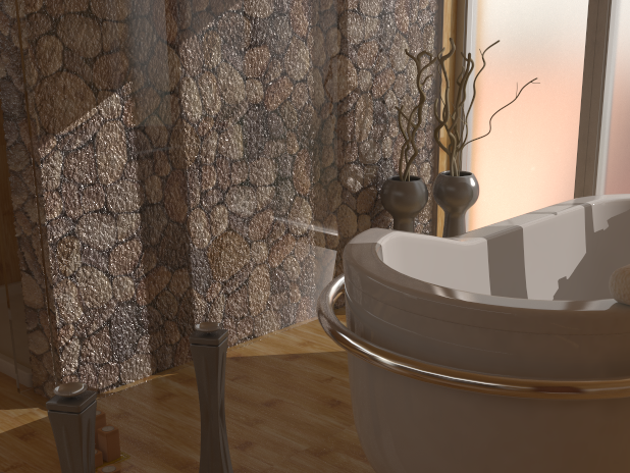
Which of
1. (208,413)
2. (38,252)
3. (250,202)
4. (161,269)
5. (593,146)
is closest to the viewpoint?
(208,413)

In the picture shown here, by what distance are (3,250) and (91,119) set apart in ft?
1.69

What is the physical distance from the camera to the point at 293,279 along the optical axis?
3.56 metres

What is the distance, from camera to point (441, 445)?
1.87m

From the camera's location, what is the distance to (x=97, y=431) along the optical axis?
2.59 meters

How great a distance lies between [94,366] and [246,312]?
660 mm

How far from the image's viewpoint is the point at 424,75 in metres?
3.95

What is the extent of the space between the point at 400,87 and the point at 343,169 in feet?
1.55

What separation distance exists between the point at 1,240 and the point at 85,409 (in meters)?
1.19

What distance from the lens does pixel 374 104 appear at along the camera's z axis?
3.74 metres

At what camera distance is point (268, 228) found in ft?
11.2

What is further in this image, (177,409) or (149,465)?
(177,409)

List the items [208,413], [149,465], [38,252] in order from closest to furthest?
1. [208,413]
2. [149,465]
3. [38,252]

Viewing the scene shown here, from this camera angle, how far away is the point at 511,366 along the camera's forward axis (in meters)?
1.74

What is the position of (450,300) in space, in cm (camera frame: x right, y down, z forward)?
(27, 13, 177)

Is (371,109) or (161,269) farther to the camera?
(371,109)

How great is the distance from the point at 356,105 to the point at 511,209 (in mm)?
933

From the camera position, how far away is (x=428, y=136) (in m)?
4.05

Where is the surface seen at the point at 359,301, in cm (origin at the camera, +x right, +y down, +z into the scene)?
(10, 14, 199)

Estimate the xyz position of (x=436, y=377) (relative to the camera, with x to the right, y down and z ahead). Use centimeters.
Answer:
(24, 27, 173)

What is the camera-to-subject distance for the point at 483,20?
401cm

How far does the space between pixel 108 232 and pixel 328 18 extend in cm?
121

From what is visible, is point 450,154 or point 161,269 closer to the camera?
point 161,269
